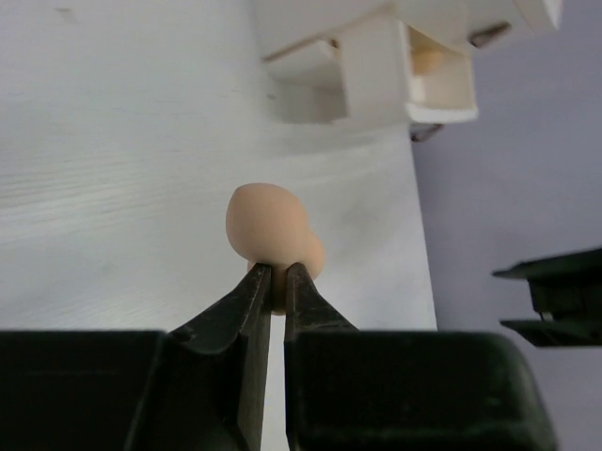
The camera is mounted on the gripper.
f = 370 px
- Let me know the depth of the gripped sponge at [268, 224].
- 5.4 in
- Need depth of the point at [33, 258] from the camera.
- 9.1 in
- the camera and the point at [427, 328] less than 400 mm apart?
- nope
